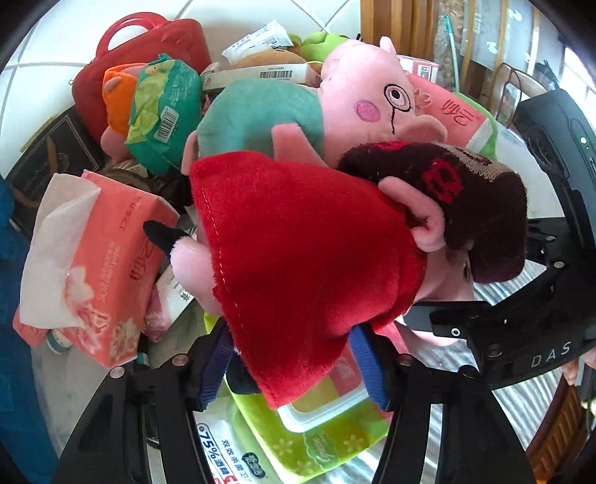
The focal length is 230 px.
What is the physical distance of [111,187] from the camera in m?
0.10

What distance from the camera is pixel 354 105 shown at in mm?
124

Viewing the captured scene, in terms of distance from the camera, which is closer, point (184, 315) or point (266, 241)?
point (266, 241)

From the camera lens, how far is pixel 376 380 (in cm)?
7.2

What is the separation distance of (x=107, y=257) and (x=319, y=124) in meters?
0.15

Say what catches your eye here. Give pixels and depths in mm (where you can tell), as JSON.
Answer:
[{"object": "teal shirt", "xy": [283, 115], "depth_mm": 127}, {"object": "dark maroon knit hat", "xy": [477, 209]}, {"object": "red dress", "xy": [298, 253]}, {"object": "red bag", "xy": [149, 48]}, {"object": "teal packet", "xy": [164, 108], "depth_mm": 152}]

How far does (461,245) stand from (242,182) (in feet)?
0.32

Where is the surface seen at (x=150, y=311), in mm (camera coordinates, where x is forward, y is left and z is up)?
(141, 105, -42)

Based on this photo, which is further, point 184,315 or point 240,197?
point 184,315

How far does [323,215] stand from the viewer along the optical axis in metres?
0.08

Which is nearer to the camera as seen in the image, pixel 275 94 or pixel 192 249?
pixel 192 249

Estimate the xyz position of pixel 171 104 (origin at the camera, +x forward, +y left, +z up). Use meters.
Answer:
(0.157, 0.113, 0.139)

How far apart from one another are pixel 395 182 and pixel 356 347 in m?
0.08

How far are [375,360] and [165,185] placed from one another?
0.697 ft

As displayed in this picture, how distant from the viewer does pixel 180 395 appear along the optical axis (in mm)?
55

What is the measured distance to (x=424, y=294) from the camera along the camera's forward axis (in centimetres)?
10.6

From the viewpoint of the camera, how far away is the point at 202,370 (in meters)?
0.07

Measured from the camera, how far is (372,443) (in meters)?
0.09
